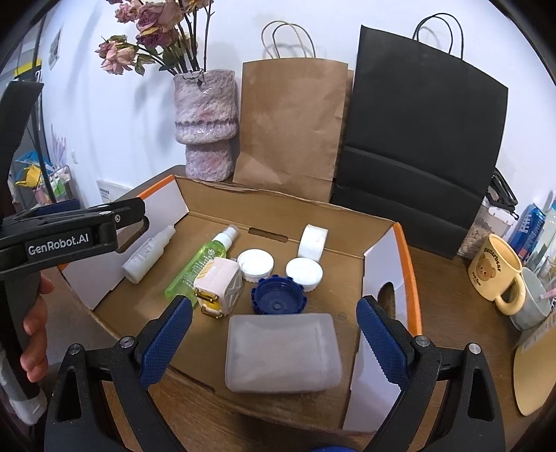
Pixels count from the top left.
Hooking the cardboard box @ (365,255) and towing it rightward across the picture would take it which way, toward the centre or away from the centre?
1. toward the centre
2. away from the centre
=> 2
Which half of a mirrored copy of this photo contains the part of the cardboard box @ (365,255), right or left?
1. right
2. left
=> 2
